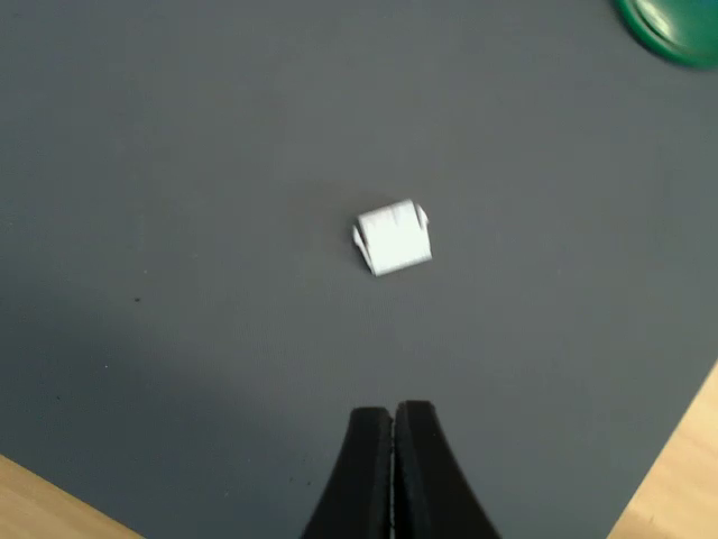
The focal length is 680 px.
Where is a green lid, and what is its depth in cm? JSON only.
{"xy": [670, 28], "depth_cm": 29.9}
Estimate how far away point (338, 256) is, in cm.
28.7
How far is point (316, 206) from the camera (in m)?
0.28
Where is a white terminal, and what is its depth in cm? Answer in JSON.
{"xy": [394, 238], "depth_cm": 27.8}
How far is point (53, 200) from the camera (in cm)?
27.3
